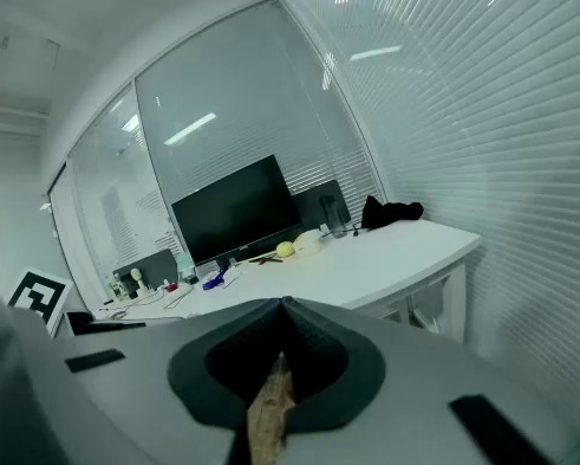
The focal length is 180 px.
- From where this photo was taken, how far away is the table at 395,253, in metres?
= 0.482
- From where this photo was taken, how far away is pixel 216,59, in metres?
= 0.779
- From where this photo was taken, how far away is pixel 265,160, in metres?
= 0.767
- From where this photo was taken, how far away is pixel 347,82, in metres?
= 0.710
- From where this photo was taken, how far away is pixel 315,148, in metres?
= 0.880
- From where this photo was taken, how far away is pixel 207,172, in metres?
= 0.941
